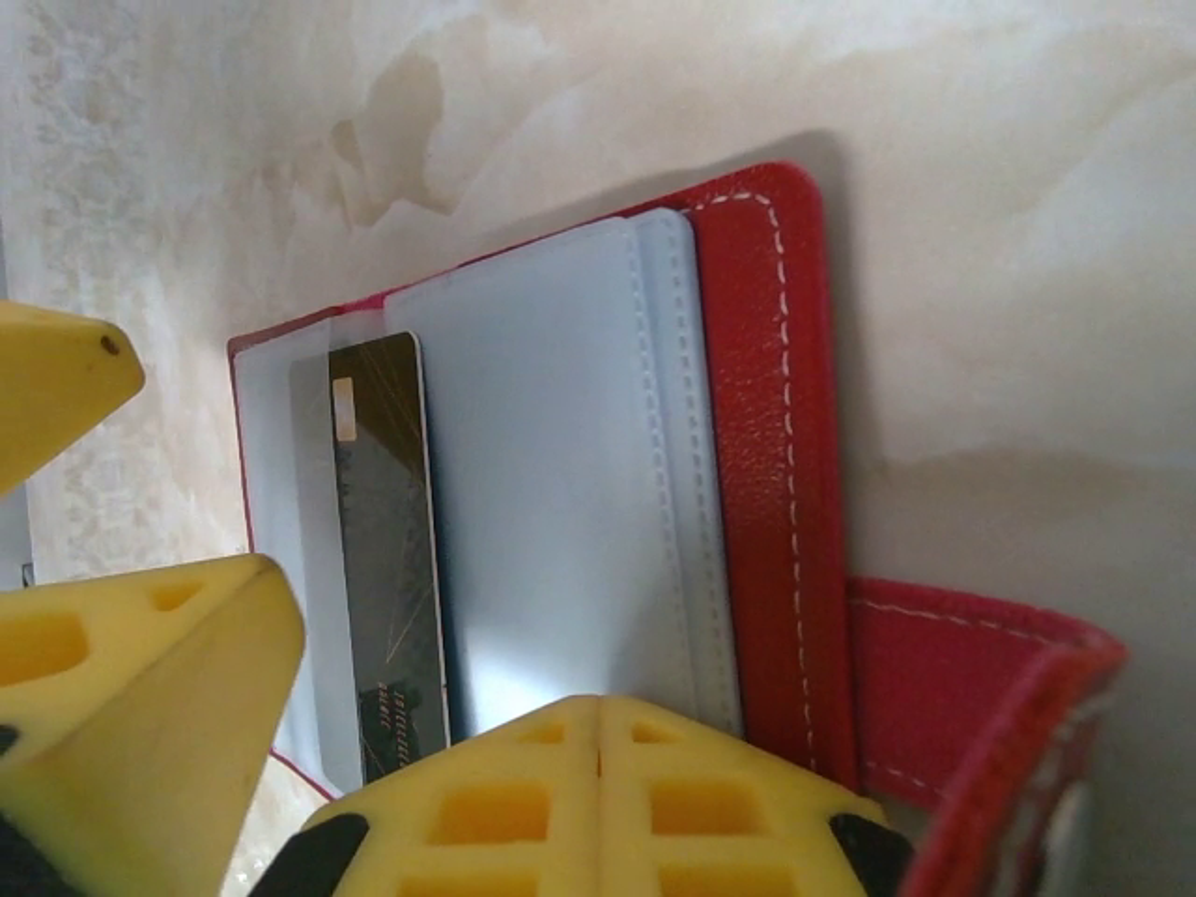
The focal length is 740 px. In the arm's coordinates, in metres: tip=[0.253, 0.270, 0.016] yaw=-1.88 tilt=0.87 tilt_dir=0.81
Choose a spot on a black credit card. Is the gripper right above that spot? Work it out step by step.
Black credit card: pixel (376, 378)
Going straight down, the gripper lands at: (643, 715)
Error right in the image ≈ -0.053 m
Error up in the image ≈ 0.045 m
Image right, in the arm's axes = (cos(yaw), sin(yaw)) = (cos(-1.88), sin(-1.88)) = (-0.304, -0.953)
Image up, in the arm's axes = (-sin(yaw), cos(yaw)) = (0.953, -0.304)
Move = error right × image right + error up × image up = -0.053 × (-0.304, -0.953) + 0.045 × (0.953, -0.304) = (0.059, 0.037) m
Target = tip + move = (0.253, 0.270) + (0.059, 0.037) = (0.312, 0.307) m
Length of the move = √(0.059² + 0.037²) = 0.070 m
Lined up (within 0.02 m)? 0.070 ≥ 0.02, so no
